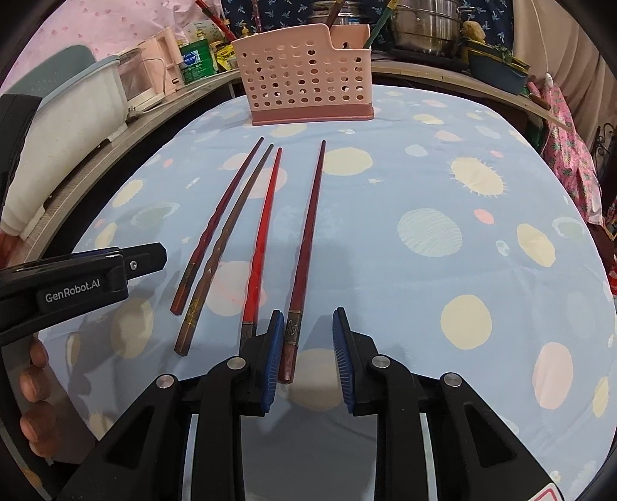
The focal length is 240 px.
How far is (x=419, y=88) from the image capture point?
1.650 feet

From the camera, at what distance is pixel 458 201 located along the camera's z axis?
0.169m

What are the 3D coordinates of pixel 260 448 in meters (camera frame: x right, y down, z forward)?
(-0.025, 0.095, 0.090)

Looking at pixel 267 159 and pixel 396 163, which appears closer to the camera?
pixel 396 163

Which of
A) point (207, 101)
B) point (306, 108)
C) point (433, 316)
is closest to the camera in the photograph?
point (433, 316)

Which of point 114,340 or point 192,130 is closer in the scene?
point 114,340

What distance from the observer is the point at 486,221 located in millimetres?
152

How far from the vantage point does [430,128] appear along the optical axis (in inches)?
9.97

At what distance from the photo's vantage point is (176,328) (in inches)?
5.40

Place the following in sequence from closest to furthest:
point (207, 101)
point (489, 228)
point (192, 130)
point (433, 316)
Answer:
point (433, 316)
point (489, 228)
point (192, 130)
point (207, 101)

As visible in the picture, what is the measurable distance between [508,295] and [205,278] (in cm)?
20.6

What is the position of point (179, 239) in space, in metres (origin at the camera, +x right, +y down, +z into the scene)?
(-0.114, -0.017, 0.188)

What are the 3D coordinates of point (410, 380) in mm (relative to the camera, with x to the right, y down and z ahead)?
(33, 40, 66)

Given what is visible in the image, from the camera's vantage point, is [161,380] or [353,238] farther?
[353,238]

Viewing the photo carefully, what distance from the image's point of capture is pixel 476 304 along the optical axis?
4.64 inches

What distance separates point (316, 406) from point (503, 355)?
0.360 feet

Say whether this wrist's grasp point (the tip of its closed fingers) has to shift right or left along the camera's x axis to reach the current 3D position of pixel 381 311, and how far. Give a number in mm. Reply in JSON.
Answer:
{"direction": "right", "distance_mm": 39}

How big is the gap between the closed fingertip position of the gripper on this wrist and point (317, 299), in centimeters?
1.6

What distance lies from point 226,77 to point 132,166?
0.358 metres

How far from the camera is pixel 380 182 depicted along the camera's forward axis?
19.3 centimetres

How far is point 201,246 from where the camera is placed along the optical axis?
0.175 metres

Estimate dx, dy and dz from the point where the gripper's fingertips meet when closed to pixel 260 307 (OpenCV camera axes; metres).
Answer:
(-0.031, -0.008, 0.010)

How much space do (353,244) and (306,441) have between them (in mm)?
122

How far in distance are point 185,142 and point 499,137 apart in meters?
0.512

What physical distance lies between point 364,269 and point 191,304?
11.5 centimetres

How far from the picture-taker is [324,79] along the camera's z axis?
24.7 centimetres

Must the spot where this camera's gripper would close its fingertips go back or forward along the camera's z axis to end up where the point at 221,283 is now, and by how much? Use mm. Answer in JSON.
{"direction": "forward", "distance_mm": 24}
